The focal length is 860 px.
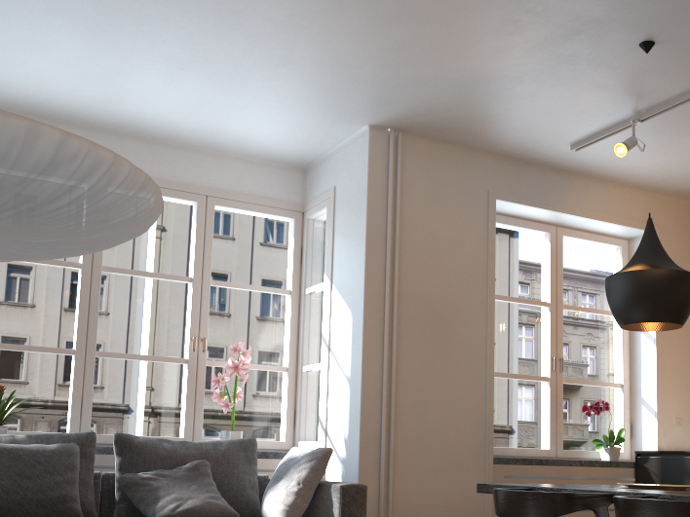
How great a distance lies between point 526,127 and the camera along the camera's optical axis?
17.2 ft

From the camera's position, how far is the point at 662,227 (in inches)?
249

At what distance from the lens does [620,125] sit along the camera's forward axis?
512cm

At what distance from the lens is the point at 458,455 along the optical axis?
5179 mm

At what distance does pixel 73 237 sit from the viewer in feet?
9.48

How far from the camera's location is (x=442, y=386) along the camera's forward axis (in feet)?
17.1

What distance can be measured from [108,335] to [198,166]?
53467mm

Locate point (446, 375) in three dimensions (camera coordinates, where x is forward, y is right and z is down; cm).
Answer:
(525, 63, 72)

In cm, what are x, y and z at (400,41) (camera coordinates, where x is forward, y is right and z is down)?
(430, 27, -105)

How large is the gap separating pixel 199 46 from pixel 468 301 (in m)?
2.22

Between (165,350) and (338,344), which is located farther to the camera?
(165,350)

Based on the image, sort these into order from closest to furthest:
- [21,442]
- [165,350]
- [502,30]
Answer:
[502,30]
[21,442]
[165,350]

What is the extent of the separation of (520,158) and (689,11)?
1959mm

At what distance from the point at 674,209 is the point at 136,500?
4403mm

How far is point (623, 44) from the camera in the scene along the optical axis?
4213 mm

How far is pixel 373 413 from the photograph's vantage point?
4.98m

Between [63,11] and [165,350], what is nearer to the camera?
[63,11]

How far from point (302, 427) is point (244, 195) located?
12901 millimetres

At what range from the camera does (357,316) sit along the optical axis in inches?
203

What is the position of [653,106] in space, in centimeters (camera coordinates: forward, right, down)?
(488, 174, -85)

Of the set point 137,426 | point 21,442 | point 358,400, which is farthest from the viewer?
point 137,426

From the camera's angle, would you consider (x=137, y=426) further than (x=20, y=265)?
No

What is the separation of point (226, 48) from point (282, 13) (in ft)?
1.56
